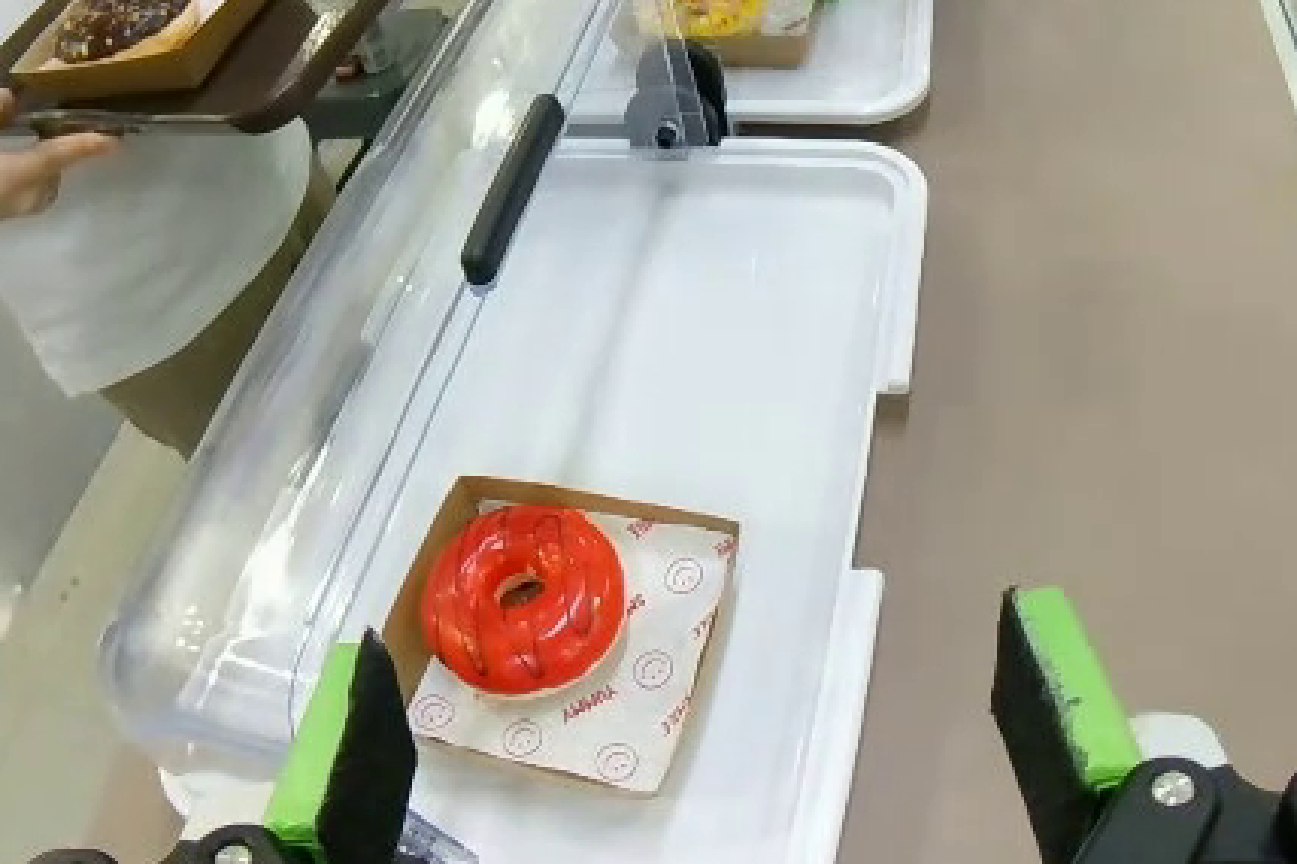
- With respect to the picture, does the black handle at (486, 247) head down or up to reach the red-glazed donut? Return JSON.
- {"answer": "down"}
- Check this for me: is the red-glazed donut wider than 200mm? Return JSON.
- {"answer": false}
